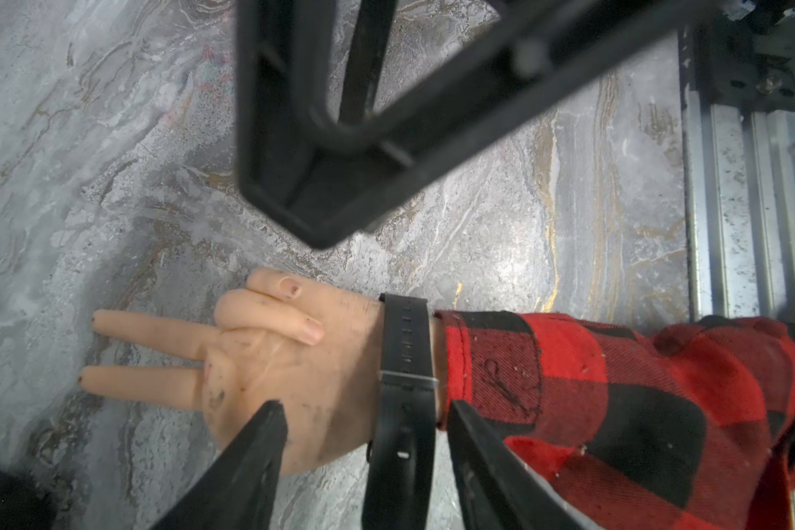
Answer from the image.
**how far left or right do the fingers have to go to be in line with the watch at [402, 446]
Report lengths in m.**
Right by 0.011 m

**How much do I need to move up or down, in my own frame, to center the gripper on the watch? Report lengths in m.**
Down by 0.011 m

